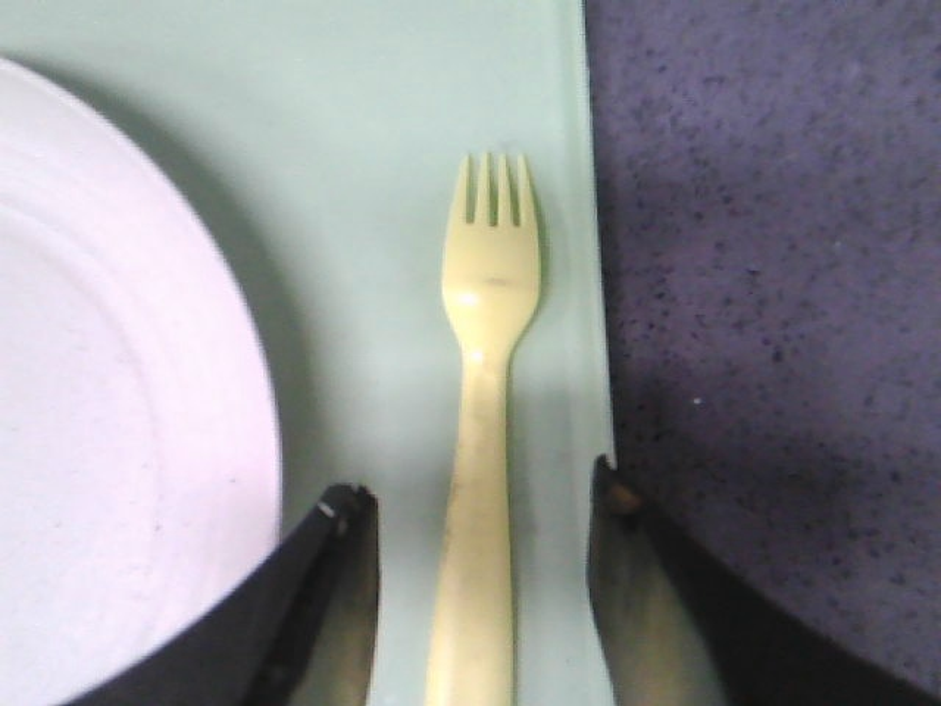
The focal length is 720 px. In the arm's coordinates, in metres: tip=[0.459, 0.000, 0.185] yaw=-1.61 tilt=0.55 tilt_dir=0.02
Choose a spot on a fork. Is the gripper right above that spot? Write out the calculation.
Fork: at (491, 256)
Going straight down, the gripper lands at: (491, 512)
Gap right in the picture ≈ 0.002 m
Gap up in the picture ≈ 0.065 m
Picture right, in the arm's axes = (cos(yaw), sin(yaw)) = (cos(-1.61), sin(-1.61)) = (-0.039, -0.999)
Picture up, in the arm's axes = (-sin(yaw), cos(yaw)) = (0.999, -0.039)
Move = gap right × picture right + gap up × picture up = 0.002 × (-0.039, -0.999) + 0.065 × (0.999, -0.039) = (0.065, -0.005) m
New position = tip + move = (0.459, 0.000) + (0.065, -0.005) = (0.524, -0.005) m
Distance to move = √(0.065² + (-0.005)²) = 0.065 m
Lined up (within 0.02 m)? 0.065 ≥ 0.02, so no
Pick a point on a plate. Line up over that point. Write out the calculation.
Plate: at (141, 474)
Going straight down, the gripper lands at: (491, 512)
Gap right in the picture ≈ -0.090 m
Gap up in the picture ≈ 0.012 m
Picture right, in the arm's axes = (cos(yaw), sin(yaw)) = (cos(-1.61), sin(-1.61)) = (-0.039, -0.999)
Picture up, in the arm's axes = (-sin(yaw), cos(yaw)) = (0.999, -0.039)
Move = gap right × picture right + gap up × picture up = -0.090 × (-0.039, -0.999) + 0.012 × (0.999, -0.039) = (0.015, 0.089) m
New position = tip + move = (0.459, 0.000) + (0.015, 0.089) = (0.474, 0.089) m
Distance to move = √(0.015² + 0.089²) = 0.090 m
Lined up already (within 0.02 m)? 0.090 ≥ 0.02, so no
